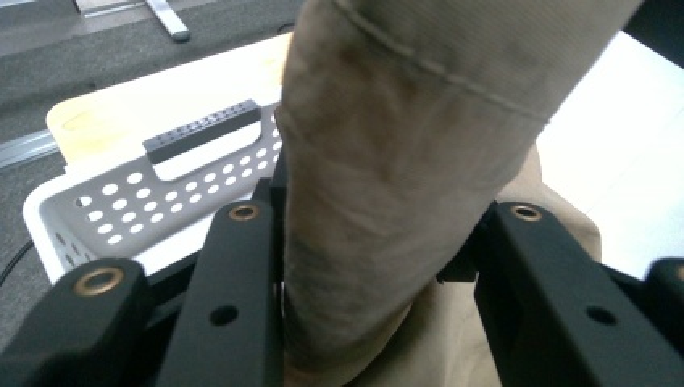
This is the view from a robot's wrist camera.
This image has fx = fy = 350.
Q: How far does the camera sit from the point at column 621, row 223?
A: 35.8 centimeters
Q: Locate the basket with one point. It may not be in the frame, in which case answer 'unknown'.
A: column 121, row 202
